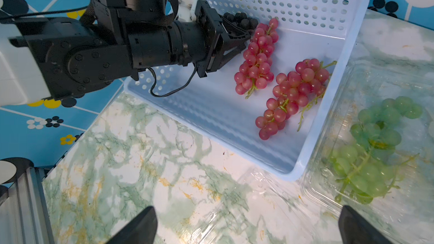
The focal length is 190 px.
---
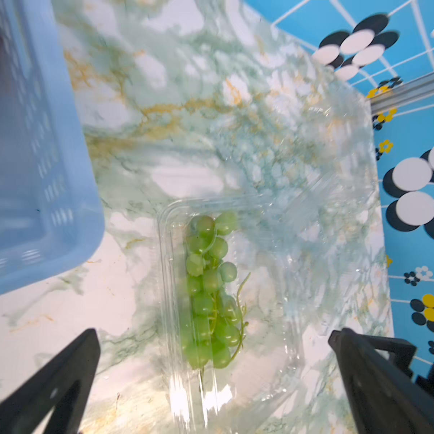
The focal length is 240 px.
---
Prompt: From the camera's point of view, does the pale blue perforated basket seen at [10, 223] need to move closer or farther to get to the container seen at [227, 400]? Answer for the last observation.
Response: farther

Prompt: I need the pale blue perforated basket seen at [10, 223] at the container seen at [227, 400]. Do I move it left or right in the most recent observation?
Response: right

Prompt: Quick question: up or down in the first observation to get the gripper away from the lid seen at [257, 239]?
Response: up

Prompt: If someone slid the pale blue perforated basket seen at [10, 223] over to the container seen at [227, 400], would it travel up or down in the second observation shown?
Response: down

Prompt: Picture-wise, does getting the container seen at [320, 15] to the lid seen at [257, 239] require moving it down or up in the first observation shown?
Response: down

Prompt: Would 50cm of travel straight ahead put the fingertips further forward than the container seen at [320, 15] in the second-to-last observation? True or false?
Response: true

